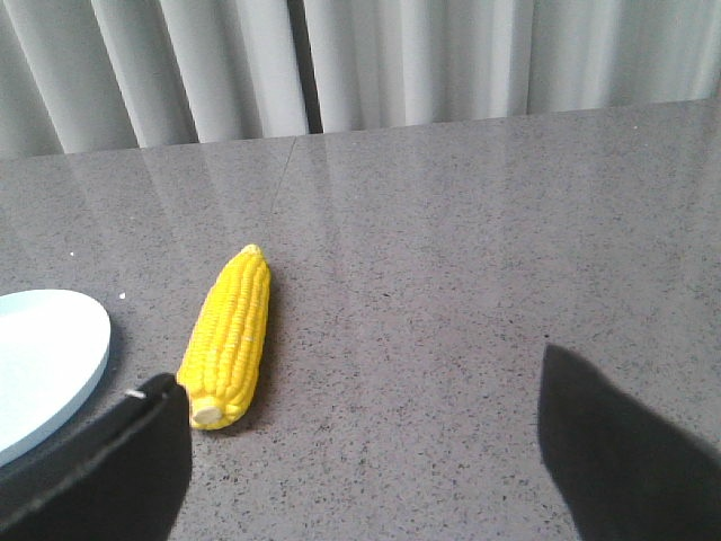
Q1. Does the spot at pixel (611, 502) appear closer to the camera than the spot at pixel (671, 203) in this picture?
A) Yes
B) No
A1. A

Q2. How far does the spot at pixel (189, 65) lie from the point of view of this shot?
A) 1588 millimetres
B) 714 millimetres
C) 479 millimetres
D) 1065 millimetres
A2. B

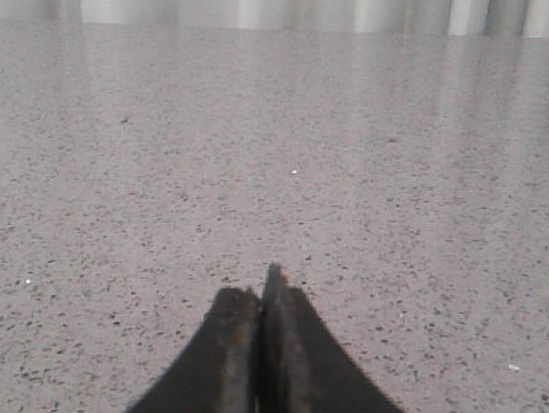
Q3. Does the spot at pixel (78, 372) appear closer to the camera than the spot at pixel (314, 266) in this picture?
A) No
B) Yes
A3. B

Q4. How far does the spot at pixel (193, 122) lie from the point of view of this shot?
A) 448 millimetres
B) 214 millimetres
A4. A

